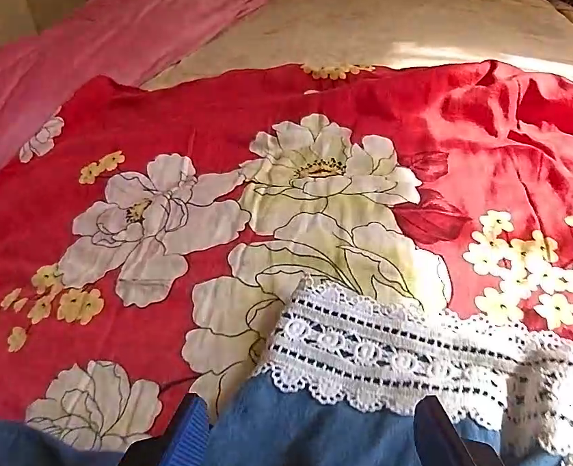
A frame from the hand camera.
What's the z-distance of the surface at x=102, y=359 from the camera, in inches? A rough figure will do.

9 inches

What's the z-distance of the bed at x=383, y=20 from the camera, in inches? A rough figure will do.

32 inches

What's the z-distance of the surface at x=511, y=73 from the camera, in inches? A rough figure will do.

14 inches

